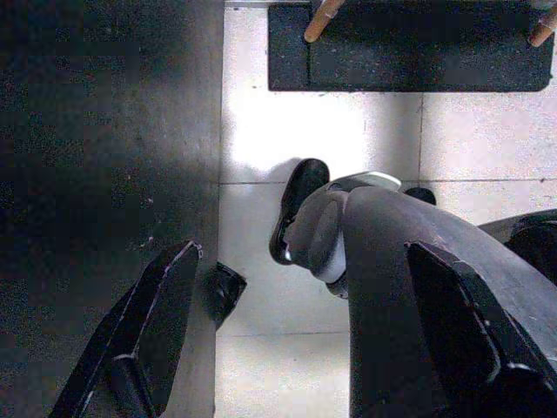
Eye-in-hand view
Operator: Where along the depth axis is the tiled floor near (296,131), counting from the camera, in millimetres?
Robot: It's about 646 millimetres away.
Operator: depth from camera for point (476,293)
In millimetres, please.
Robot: 81 millimetres.
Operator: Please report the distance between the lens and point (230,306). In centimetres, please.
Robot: The depth is 69.6 centimetres.
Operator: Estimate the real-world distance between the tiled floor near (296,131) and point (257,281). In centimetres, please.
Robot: I get 30.0 centimetres.
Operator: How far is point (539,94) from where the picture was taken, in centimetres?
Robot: Close to 65.1 centimetres.
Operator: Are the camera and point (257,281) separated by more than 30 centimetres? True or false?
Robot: True.
